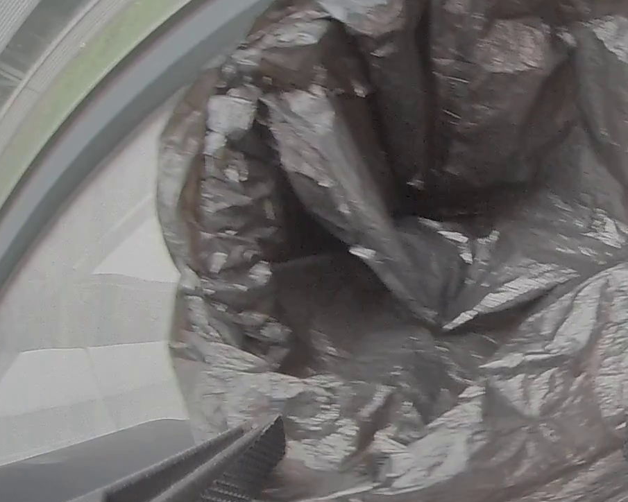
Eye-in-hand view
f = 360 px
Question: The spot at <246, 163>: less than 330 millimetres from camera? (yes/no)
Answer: Yes

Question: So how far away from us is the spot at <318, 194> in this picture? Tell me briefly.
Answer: Approximately 148 millimetres.

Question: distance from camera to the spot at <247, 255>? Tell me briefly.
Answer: Roughly 144 millimetres.

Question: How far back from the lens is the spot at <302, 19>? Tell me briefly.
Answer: The camera is 128 millimetres from the spot at <302, 19>.

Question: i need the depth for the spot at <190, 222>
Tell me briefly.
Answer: About 134 millimetres.

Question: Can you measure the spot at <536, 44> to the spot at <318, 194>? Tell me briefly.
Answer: Looks like 120 millimetres.

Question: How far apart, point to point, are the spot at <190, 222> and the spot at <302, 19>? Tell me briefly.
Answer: 85 millimetres

